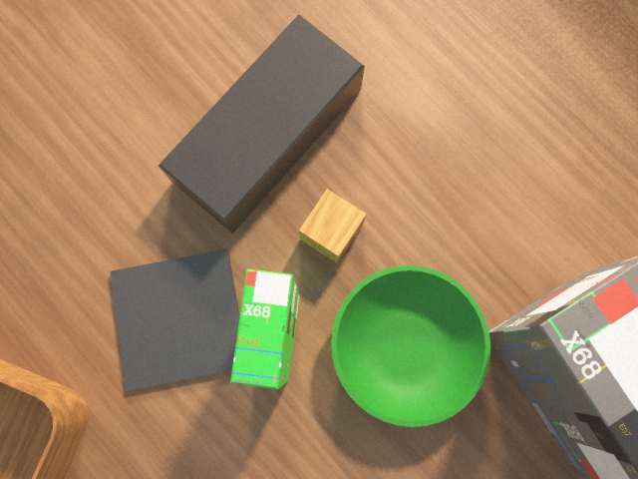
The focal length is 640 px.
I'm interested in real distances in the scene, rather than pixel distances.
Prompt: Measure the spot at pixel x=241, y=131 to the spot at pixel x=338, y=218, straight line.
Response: 8 cm.

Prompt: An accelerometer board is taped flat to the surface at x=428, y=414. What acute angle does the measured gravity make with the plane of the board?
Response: 28°.

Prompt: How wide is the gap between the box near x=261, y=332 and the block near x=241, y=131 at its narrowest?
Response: 4 cm.

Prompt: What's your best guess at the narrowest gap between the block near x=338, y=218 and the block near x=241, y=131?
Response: 3 cm.

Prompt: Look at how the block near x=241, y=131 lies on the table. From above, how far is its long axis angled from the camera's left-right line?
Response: 50°.

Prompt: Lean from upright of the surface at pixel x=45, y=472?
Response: 0°.

